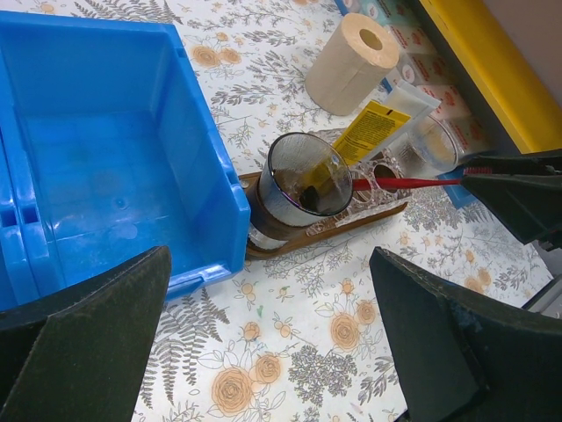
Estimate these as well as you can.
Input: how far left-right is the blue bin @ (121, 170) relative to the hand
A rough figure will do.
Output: Something like 0.16 meters left.
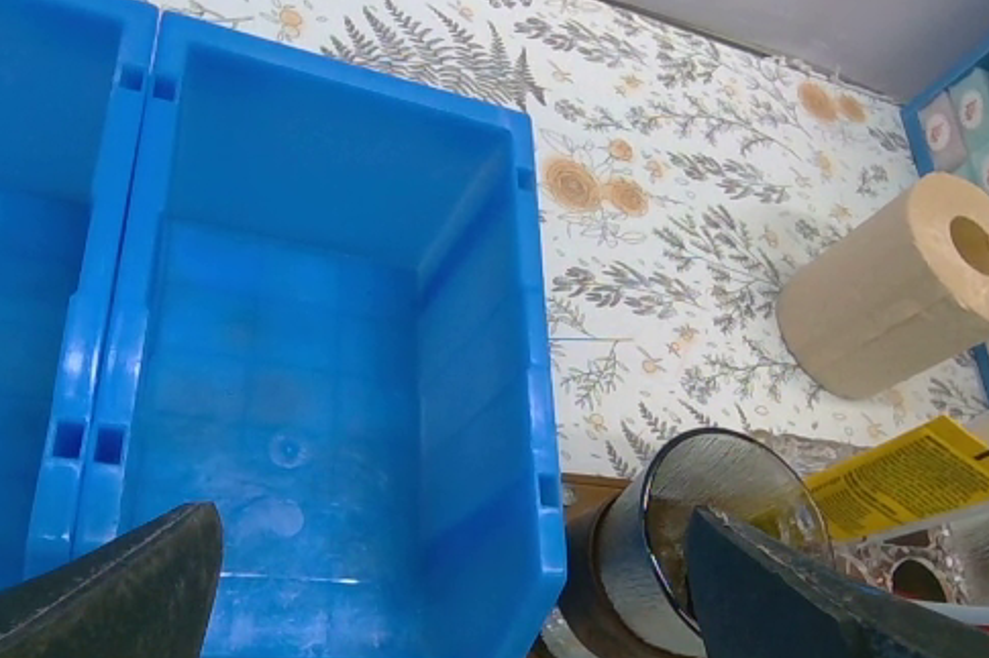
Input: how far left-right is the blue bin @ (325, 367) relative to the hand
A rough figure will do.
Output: Something like 0.06 meters left.
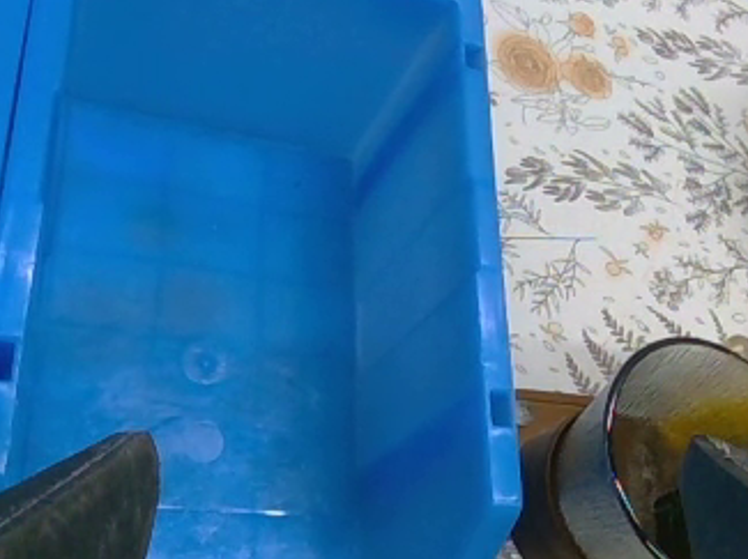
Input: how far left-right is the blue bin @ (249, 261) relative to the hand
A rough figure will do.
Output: Something like 0.08 meters left.
